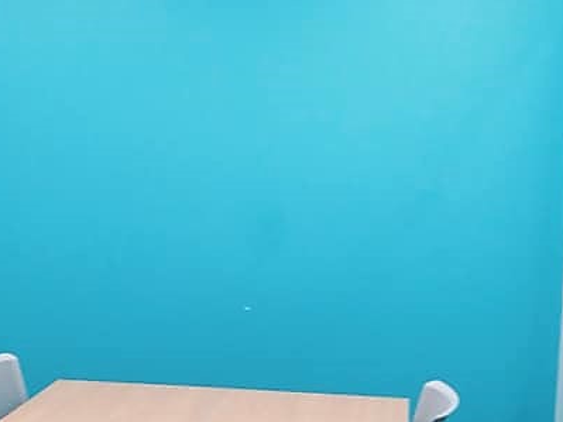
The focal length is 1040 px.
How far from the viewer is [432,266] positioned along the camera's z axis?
4.53 metres

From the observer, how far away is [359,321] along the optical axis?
456 cm

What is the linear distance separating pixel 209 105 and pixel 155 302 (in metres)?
0.91

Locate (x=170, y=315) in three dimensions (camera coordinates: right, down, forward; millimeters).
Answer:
(-501, 468, 4618)

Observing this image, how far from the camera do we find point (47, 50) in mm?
4603

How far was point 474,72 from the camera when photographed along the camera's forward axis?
14.7 feet

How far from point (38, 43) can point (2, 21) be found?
0.19 meters

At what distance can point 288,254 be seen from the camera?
4.57 meters

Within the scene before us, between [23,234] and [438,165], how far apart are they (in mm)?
1860

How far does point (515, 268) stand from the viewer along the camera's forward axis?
4512 millimetres

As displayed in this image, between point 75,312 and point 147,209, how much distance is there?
578mm

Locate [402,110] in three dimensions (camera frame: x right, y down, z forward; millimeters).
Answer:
(507, -419, 4512)

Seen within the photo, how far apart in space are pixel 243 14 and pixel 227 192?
76cm

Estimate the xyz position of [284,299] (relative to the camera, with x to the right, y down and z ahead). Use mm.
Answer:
(11, 393, 4581)

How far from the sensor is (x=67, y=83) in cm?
460

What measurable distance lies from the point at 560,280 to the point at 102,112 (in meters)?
2.10

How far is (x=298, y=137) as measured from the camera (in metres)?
4.54

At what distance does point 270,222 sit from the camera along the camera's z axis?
180 inches
